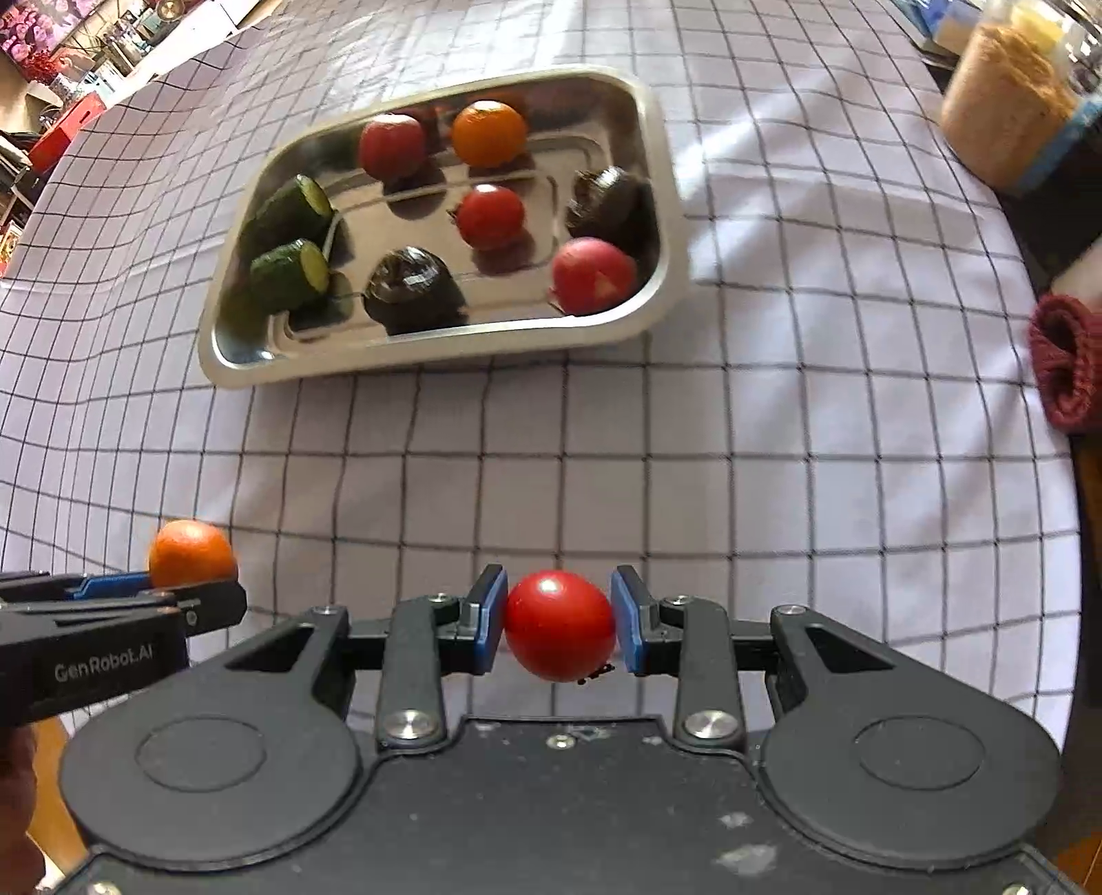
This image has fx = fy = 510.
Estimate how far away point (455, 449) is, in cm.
22.7
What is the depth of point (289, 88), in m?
0.334
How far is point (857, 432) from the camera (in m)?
0.204
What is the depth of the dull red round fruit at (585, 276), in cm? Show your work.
Real size ≈ 3.6 cm
Edges: (552, 276), (635, 276)
Size in the image = 635 - 552 = 83 px
Distance = focal length × real size / size in the image = 510 × 3.6 / 83 = 22.1 cm
